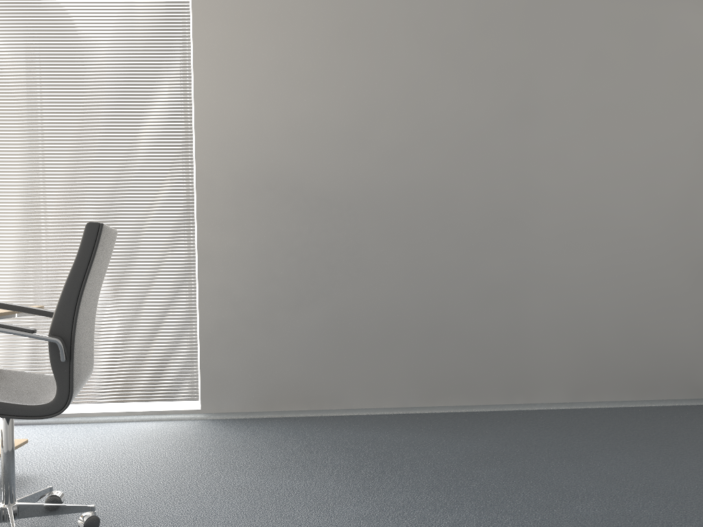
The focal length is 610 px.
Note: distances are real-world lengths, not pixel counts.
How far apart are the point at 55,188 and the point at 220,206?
3.19ft

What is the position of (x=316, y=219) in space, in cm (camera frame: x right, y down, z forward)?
(-20, -25, 355)

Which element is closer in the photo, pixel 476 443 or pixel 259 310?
pixel 476 443

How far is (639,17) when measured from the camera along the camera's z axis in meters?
3.61

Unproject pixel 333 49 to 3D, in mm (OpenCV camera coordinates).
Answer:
(-102, -1245, 3544)

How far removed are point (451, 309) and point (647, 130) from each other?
1581 millimetres

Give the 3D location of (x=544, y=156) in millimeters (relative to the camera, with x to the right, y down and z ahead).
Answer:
(1142, -635, 3596)

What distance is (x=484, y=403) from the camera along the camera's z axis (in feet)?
11.8

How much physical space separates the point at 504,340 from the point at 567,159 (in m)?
1.13

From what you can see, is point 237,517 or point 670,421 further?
point 670,421

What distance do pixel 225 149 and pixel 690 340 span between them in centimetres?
298

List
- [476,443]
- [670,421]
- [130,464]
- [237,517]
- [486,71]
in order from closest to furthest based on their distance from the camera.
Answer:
[237,517] → [130,464] → [476,443] → [670,421] → [486,71]

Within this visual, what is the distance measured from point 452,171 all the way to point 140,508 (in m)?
2.39

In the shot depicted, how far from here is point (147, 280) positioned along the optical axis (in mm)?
3585

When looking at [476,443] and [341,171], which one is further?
[341,171]

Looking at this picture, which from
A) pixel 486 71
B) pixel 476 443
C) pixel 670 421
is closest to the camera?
pixel 476 443

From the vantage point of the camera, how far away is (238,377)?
3.54 meters

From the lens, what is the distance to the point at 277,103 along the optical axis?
11.6ft

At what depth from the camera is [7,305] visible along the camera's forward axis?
2.24 meters

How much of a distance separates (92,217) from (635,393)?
338 centimetres

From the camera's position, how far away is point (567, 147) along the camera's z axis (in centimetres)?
360

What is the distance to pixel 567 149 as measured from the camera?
3.60m

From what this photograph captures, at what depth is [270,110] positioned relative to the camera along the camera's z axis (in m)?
3.53
